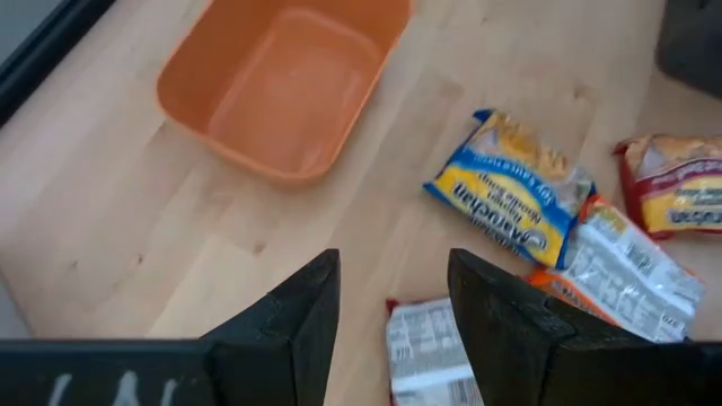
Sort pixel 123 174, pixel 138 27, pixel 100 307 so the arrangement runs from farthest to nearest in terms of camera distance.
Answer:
pixel 138 27
pixel 123 174
pixel 100 307

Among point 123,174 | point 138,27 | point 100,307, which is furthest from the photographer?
point 138,27

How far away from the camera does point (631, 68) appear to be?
0.415 meters

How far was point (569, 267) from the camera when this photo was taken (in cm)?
30.9

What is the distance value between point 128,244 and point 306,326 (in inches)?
12.13

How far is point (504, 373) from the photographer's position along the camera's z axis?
0.073 m

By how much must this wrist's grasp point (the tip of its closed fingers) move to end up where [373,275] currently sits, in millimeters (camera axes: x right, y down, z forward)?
(-1, 42, 216)

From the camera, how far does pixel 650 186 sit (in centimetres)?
34.8

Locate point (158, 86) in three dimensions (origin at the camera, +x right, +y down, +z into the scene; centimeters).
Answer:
(-14.7, -8.6, 26.0)

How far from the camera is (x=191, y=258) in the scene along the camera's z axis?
0.311m

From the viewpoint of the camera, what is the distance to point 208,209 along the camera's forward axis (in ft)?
1.057

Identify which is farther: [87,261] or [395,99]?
[395,99]

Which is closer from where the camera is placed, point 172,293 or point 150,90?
point 172,293

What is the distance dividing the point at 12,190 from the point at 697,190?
2.022 ft

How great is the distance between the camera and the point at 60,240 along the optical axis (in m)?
0.301

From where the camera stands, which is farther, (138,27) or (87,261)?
(138,27)

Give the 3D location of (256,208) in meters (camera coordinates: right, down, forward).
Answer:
(-0.096, 0.001, 0.327)

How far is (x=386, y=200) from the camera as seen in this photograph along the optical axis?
34.3cm

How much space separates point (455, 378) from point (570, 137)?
275 millimetres

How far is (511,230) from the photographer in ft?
1.044

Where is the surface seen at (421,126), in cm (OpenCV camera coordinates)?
(5.7, -8.0, 36.5)

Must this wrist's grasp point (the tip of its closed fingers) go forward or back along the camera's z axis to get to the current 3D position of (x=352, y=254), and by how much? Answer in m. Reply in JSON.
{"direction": "forward", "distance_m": 0.218}

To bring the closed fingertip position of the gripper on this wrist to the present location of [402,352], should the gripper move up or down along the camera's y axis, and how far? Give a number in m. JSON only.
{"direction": "down", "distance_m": 0.095}

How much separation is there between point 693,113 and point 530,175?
0.250m

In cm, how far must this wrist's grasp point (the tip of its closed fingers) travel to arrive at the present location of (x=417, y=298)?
22.7

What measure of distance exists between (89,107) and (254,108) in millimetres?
147

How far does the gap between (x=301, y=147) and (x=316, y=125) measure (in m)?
0.026
